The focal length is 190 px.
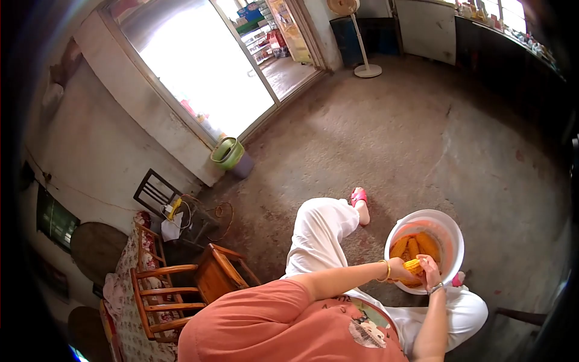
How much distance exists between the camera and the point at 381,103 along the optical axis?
1.437 metres

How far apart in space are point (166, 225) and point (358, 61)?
2.468m

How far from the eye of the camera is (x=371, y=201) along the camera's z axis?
105.7 centimetres

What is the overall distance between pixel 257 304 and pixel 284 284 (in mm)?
120

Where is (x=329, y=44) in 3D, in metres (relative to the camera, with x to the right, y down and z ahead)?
(0.295, -1.505, 1.582)

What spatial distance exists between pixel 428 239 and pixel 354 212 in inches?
15.80

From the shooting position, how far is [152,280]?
767mm

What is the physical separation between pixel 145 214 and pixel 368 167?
6.288ft

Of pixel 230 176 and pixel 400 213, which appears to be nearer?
pixel 400 213

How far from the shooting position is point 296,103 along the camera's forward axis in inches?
70.12

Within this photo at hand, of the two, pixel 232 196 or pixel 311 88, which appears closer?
pixel 232 196

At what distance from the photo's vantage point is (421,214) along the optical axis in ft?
1.949

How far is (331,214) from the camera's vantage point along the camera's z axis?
0.657 metres

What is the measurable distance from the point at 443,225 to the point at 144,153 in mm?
1827

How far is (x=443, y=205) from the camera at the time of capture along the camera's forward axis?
86.1 cm

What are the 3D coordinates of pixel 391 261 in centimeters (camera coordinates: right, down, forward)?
(26.4, 23.0, 46.6)

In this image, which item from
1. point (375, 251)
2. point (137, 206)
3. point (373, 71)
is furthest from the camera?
point (373, 71)

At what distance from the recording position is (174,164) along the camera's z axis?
4.188 ft

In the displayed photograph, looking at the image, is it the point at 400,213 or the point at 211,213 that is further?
the point at 211,213

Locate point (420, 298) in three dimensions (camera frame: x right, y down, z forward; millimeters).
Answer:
(614, 596, 678)

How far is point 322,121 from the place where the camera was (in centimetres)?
156.6

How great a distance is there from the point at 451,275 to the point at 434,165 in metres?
0.800

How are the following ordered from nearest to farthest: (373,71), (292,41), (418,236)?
(418,236) → (373,71) → (292,41)
